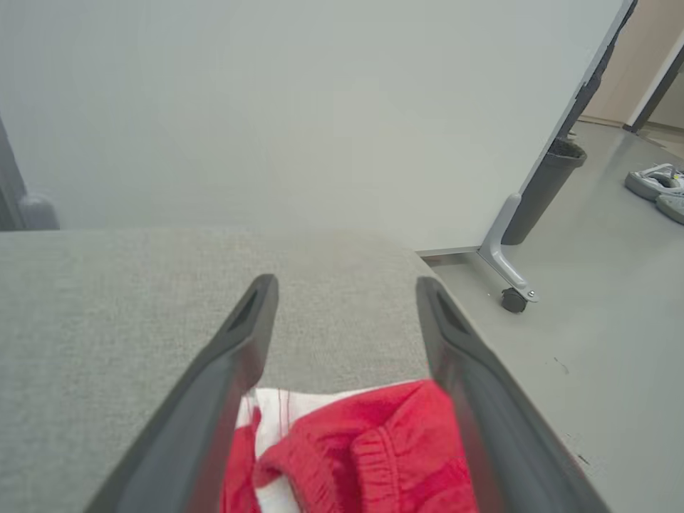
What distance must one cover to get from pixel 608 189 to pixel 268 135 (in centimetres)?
178.0

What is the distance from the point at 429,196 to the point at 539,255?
58.4 centimetres

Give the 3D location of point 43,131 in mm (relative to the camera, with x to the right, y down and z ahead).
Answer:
(-397, -167, 443)

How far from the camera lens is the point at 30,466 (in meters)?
0.145

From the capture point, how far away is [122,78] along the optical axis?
43.8 centimetres

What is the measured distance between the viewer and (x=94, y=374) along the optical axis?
0.185 m

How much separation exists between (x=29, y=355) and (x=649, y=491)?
911 millimetres

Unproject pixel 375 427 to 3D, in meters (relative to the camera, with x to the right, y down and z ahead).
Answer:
(0.016, 0.082, 0.169)

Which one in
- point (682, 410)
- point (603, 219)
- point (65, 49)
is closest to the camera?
point (65, 49)

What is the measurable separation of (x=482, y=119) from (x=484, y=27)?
0.526 ft

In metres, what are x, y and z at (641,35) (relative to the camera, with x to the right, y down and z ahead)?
(1.747, -1.291, 1.993)

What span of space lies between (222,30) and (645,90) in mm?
2916

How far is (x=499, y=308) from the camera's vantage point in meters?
0.903

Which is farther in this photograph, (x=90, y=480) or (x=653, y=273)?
(x=653, y=273)

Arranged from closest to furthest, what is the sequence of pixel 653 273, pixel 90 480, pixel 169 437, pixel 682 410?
pixel 169 437
pixel 90 480
pixel 682 410
pixel 653 273

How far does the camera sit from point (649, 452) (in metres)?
0.668

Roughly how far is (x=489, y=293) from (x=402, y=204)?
39.3cm

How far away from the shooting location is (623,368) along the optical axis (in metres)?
0.818

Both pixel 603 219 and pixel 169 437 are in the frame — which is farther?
pixel 603 219

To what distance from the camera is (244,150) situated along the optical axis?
0.555 meters

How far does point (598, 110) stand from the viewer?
229.2 centimetres

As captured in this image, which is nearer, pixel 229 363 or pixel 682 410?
pixel 229 363

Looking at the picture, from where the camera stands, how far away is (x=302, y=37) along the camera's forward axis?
48.4cm
